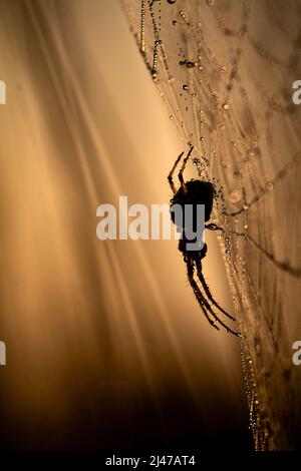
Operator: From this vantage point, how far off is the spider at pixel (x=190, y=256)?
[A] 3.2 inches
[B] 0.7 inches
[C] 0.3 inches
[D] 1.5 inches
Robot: [A]
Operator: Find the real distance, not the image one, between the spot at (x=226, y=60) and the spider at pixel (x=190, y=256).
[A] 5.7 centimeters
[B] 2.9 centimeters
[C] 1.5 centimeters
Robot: [B]
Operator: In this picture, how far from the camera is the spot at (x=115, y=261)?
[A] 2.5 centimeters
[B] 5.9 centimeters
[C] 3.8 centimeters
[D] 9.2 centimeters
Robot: [D]
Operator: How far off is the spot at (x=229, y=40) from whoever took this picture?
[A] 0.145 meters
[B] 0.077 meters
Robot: [B]
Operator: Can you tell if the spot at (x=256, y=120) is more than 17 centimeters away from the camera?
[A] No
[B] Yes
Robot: [A]
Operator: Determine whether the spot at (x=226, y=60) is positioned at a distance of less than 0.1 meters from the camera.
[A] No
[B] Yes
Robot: [B]
